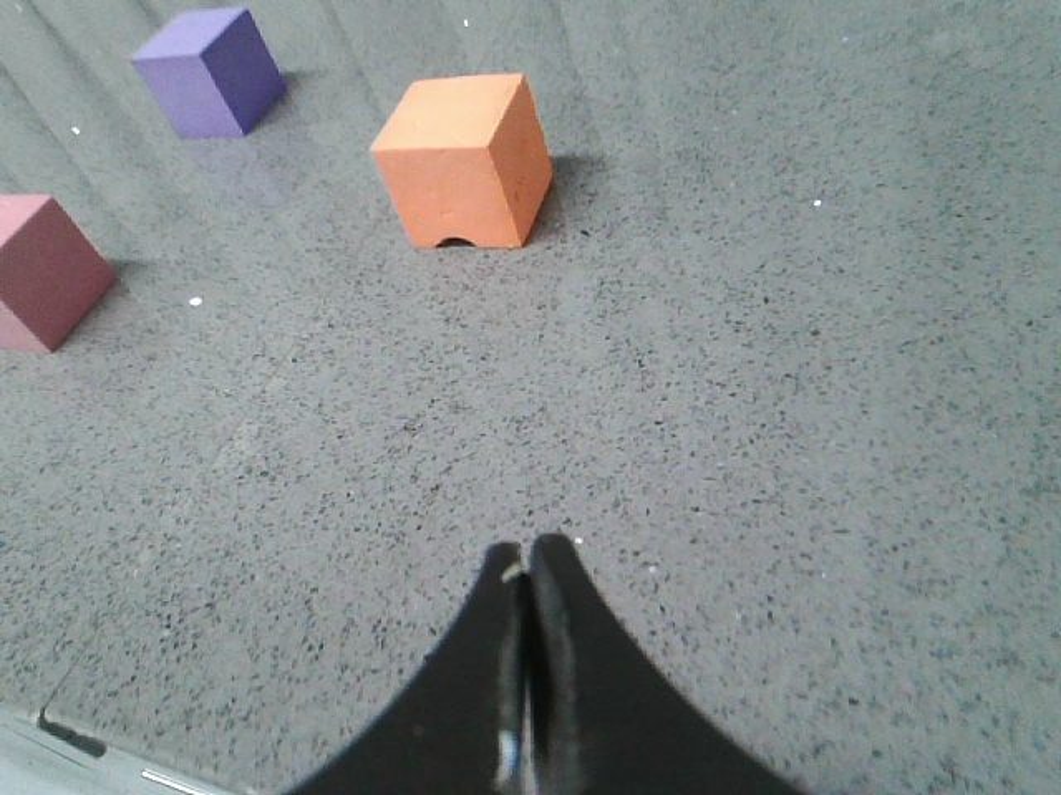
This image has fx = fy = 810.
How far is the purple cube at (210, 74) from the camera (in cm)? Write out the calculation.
Real span: about 8.1 cm
Opposite edges: (161, 105), (262, 42)
Span in pixels = sqrt((262 - 161)^2 + (105 - 42)^2) = 119 px
Depth = focal length * real span / span in pixels = 810 * 8.1 / 119 = 55.1 cm
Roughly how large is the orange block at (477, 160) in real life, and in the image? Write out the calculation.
Real span: about 8.8 cm
Opposite edges: (379, 165), (548, 158)
Span in pixels = sqrt((548 - 379)^2 + (165 - 158)^2) = 169 px
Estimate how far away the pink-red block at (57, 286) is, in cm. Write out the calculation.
Real span: about 7.6 cm
Opposite edges: (57, 202), (57, 346)
Span in pixels = 346 - 202 = 144 px
Depth = focal length * real span / span in pixels = 810 * 7.6 / 144 = 42.8 cm
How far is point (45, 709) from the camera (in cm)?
29.5
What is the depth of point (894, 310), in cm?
32.4
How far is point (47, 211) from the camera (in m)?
0.426
